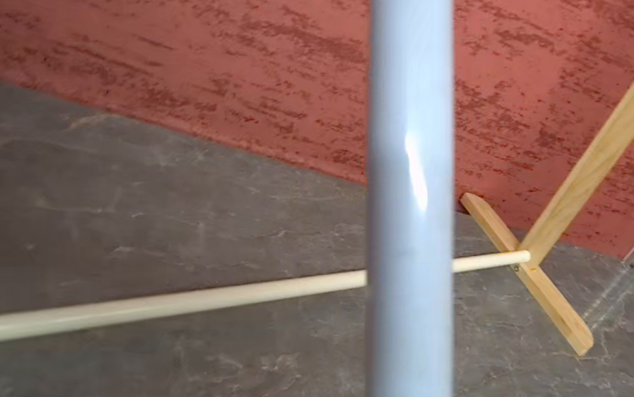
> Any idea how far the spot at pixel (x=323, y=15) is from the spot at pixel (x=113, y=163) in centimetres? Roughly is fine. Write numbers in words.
twenty-three centimetres
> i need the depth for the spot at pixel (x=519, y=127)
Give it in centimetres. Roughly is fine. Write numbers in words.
fifty-two centimetres
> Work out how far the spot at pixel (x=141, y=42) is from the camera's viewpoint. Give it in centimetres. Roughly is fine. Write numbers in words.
forty-eight centimetres
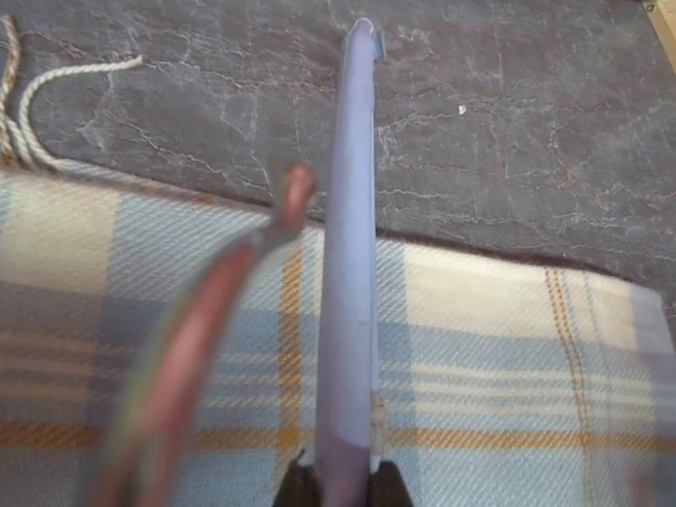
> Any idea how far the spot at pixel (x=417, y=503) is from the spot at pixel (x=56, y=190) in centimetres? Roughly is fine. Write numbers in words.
nineteen centimetres
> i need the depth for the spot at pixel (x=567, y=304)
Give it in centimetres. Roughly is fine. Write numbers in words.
twenty-six centimetres
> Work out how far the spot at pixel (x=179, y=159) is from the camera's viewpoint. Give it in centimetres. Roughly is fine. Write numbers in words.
twenty-two centimetres
